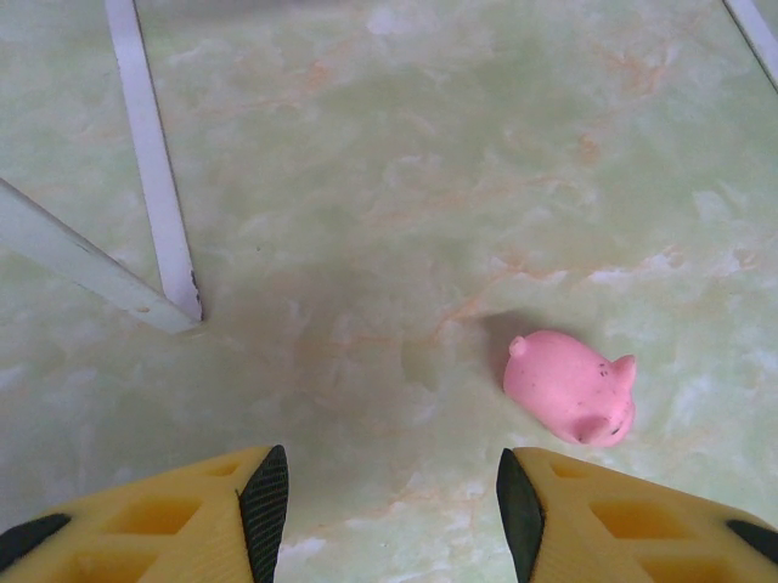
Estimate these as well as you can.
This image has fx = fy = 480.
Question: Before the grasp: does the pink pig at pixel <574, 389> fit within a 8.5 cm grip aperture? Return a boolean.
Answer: true

